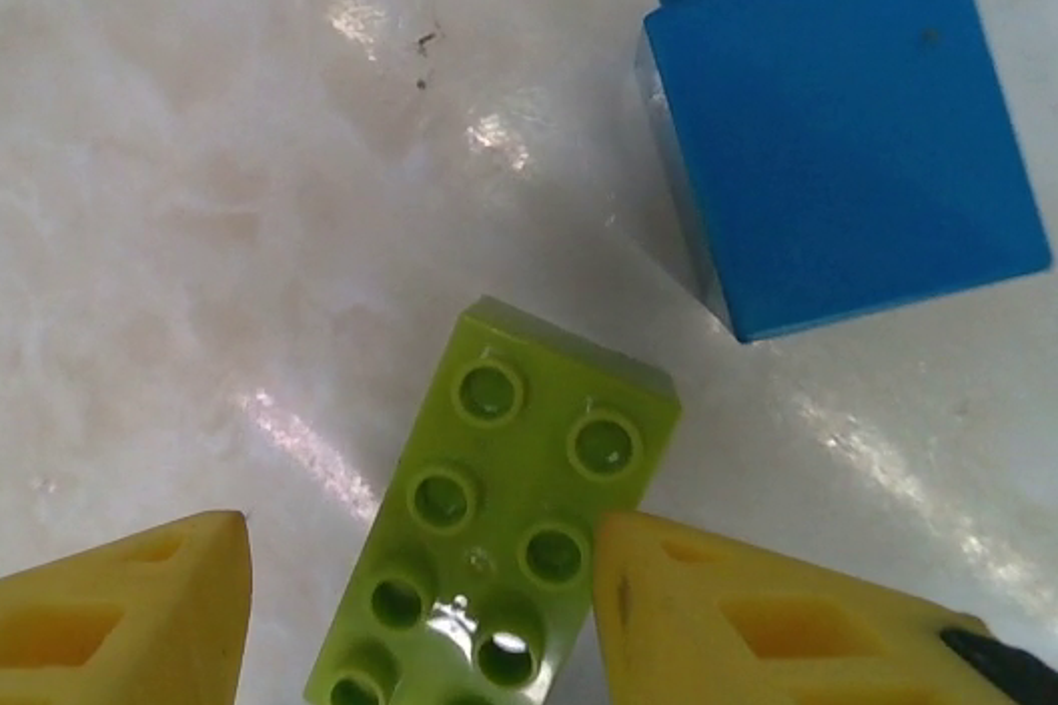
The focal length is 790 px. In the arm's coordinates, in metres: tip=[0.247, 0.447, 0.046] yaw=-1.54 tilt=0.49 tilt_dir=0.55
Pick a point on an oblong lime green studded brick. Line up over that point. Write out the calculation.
Oblong lime green studded brick: pixel (487, 545)
Spot straight below the gripper: (446, 512)
Gap right in the picture ≈ 0.005 m
Gap up in the picture ≈ -0.005 m
Picture right, in the arm's axes = (cos(yaw), sin(yaw)) = (cos(-1.54), sin(-1.54)) = (0.031, -1.000)
Picture up, in the arm's axes = (-sin(yaw), cos(yaw)) = (1.000, 0.031)
Move = gap right × picture right + gap up × picture up = 0.005 × (0.031, -1.000) + (-0.005) × (1.000, 0.031) = (-0.005, -0.005) m
Target = tip + move = (0.247, 0.447) + (-0.005, -0.005) = (0.242, 0.442) m
Length of the move = √((-0.005)² + (-0.005)²) = 0.007 m
Already lined up (within 0.02 m)? 0.007 < 0.02, so yes
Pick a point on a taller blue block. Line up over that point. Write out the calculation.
Taller blue block: pixel (838, 125)
Spot straight below the gripper: (446, 512)
Gap right in the picture ≈ 0.045 m
Gap up in the picture ≈ 0.049 m
Picture right, in the arm's axes = (cos(yaw), sin(yaw)) = (cos(-1.54), sin(-1.54)) = (0.031, -1.000)
Picture up, in the arm's axes = (-sin(yaw), cos(yaw)) = (1.000, 0.031)
Move = gap right × picture right + gap up × picture up = 0.045 × (0.031, -1.000) + 0.049 × (1.000, 0.031) = (0.050, -0.043) m
Target = tip + move = (0.247, 0.447) + (0.050, -0.043) = (0.297, 0.404) m
Length of the move = √(0.050² + (-0.043)²) = 0.066 m
Already lined up (within 0.02 m)? 0.066 ≥ 0.02, so no
